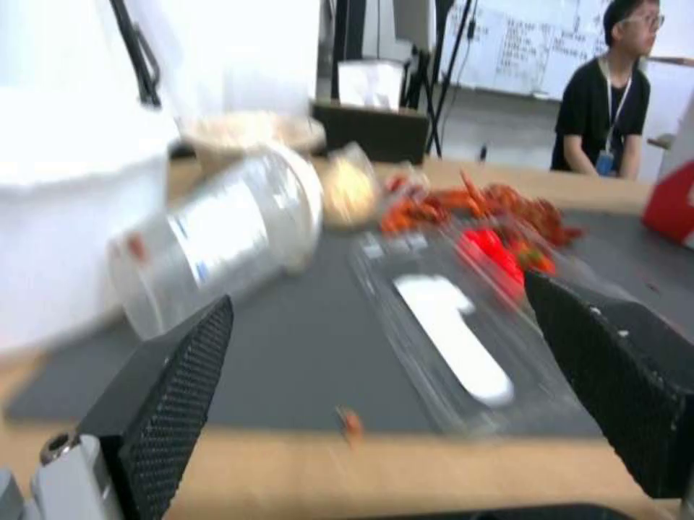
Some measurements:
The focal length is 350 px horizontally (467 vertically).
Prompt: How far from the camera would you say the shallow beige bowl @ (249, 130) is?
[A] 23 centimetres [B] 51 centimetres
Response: [B]

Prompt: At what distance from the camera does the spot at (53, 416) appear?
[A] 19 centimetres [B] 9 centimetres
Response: [A]

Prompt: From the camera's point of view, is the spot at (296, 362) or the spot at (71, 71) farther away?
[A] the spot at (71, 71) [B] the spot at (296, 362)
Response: [A]

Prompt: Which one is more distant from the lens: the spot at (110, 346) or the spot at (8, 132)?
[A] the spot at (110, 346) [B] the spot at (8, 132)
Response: [B]

